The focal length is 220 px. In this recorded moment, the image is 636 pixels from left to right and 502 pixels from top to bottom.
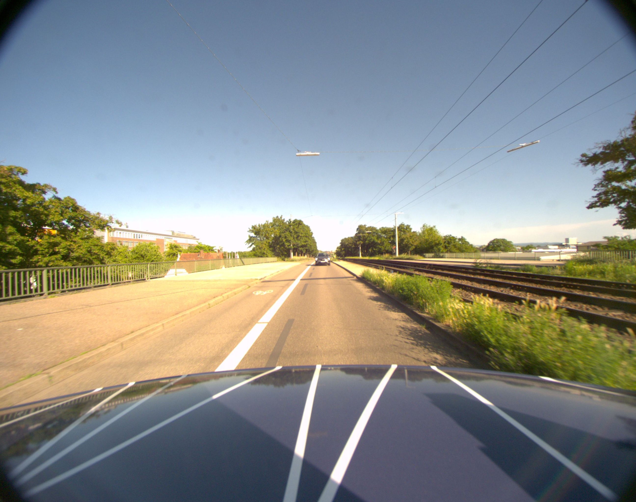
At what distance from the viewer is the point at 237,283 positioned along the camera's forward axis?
1167 centimetres

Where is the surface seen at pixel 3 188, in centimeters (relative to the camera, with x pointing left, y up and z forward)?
(1100, 228, 778)

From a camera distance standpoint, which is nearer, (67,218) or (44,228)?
(44,228)

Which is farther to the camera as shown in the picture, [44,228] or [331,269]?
[331,269]

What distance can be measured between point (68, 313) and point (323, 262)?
22808 mm

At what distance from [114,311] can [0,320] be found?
222 centimetres

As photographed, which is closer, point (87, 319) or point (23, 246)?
point (87, 319)

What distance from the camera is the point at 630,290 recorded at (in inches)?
253

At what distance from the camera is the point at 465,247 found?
4066 centimetres

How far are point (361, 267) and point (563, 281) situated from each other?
13.5 metres

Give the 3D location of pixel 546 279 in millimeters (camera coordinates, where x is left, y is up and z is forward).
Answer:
(-9012, -1023, 8868)

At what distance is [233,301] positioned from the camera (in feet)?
27.0

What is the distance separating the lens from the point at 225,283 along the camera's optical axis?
11653 millimetres

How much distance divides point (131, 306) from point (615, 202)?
25055 mm

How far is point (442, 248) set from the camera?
47168mm

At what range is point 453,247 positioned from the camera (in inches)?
1634

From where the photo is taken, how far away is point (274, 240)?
58066 millimetres

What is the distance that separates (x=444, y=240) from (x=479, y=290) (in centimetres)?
4563

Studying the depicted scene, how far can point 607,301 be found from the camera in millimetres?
5682

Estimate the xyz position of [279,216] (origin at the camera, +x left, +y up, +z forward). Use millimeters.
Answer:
(11292, 10685, 63933)

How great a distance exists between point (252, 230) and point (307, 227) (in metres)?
15.3

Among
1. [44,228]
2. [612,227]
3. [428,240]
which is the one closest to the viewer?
[44,228]

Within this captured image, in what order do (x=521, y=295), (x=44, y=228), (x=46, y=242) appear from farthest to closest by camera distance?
(x=44, y=228) → (x=46, y=242) → (x=521, y=295)
